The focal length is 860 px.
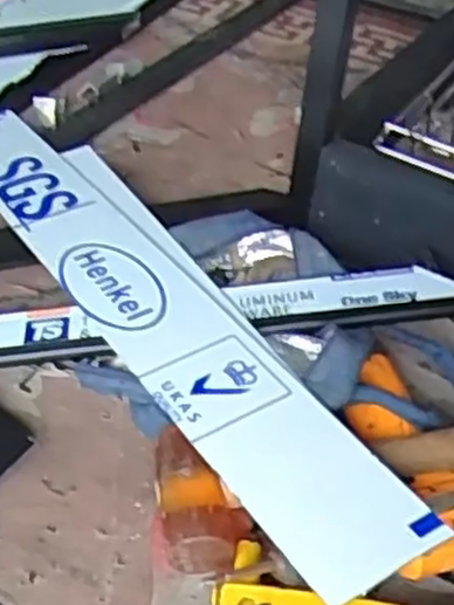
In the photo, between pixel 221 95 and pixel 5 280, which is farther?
pixel 221 95

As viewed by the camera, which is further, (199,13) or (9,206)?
(199,13)

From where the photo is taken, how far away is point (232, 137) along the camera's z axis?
0.994 metres

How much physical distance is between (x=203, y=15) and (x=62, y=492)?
86.1cm

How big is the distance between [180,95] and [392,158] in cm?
36.3

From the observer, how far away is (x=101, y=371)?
0.628 metres

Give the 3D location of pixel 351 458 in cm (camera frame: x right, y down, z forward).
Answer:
(8.0, 10.0, 54.6)

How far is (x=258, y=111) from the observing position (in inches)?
41.43

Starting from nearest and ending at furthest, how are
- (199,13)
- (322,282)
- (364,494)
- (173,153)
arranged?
(364,494), (322,282), (173,153), (199,13)

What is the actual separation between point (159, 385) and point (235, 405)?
0.057 meters

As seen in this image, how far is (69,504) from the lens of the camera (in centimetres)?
59.0

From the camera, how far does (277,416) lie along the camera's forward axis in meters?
0.572

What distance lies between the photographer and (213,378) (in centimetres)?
60.3

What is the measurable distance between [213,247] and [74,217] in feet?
0.443

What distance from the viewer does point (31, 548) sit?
560 millimetres

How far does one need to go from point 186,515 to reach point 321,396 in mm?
126

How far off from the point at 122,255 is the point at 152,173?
0.803 feet

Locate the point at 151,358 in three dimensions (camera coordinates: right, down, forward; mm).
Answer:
(-55, 41, 620)

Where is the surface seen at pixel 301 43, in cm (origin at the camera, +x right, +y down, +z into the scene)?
(10.2, -35.7, 120.8)

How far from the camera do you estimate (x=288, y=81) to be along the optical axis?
3.676ft

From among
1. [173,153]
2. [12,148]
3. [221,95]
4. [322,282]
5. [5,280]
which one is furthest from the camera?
[221,95]

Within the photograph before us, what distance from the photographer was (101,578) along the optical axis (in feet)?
1.798

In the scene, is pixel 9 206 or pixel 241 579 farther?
pixel 9 206
